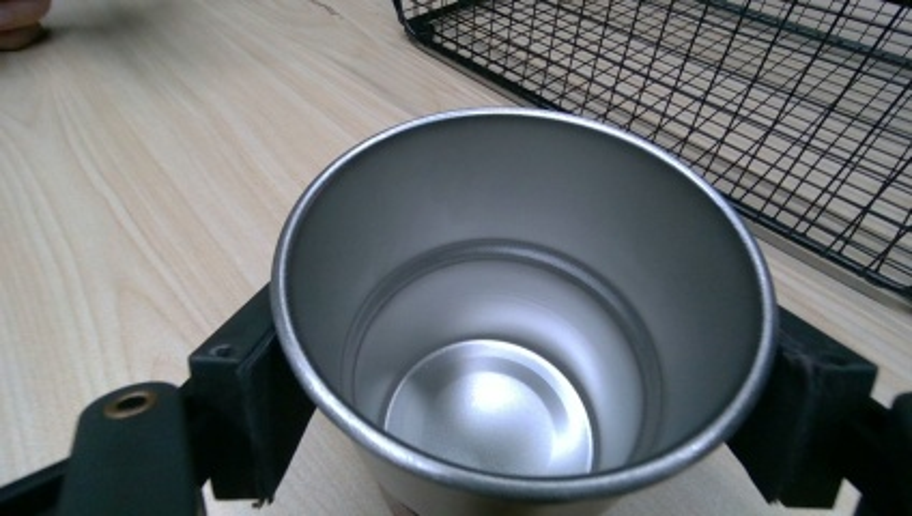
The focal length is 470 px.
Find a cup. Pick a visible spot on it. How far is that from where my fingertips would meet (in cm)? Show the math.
Where the fingertips would meet: at (492, 285), depth ≈ 11.2 cm
Cup: at (517, 323), depth ≈ 12.2 cm
Forward = object depth - fingertip depth = 12.2 - 11.2 = 1.0 cm
Right of the fingertips ≈ 0.7 cm
Down from the fingertips ≈ 1.1 cm
Distance = √(forward² + right² + down²) = √(1.0² + 0.7² + 1.1²) = 1.6 cm
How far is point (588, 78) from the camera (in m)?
0.253
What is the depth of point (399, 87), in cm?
27.1
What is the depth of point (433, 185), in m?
0.094
